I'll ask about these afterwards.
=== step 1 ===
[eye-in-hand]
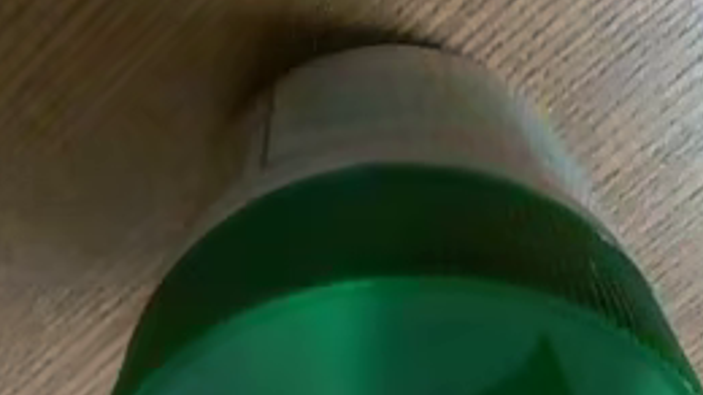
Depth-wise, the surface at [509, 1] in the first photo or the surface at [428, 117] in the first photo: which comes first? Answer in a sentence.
The surface at [428, 117] in the first photo is nearer the lens.
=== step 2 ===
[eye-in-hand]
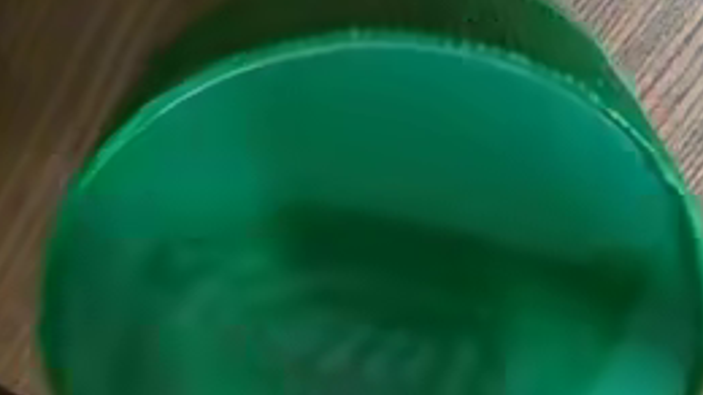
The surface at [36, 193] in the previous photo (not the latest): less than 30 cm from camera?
Yes
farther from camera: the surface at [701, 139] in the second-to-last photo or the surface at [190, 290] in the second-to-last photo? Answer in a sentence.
The surface at [701, 139] in the second-to-last photo is the farther one.
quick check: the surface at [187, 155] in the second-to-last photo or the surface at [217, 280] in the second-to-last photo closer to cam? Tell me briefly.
The surface at [217, 280] in the second-to-last photo.
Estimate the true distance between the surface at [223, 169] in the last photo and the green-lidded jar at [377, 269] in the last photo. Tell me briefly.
Around 1.7 cm, point to point.
